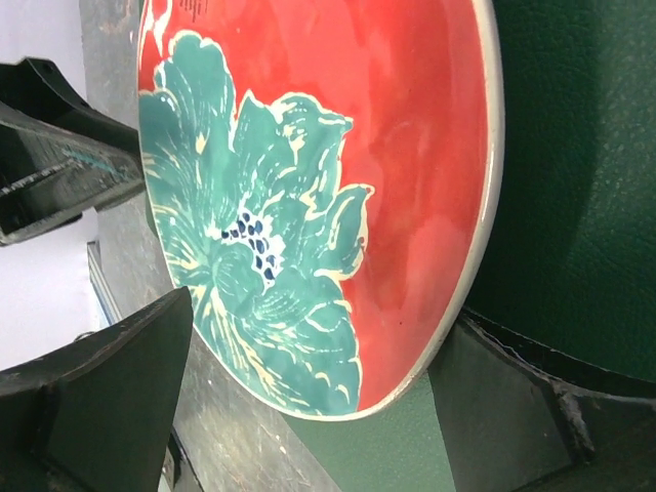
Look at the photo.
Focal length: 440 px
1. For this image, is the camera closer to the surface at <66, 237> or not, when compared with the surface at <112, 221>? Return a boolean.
False
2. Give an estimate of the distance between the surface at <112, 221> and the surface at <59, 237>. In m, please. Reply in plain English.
Close to 0.208 meters.
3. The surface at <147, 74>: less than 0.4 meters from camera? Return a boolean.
True
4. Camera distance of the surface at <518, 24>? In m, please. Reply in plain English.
0.114 meters, roughly.
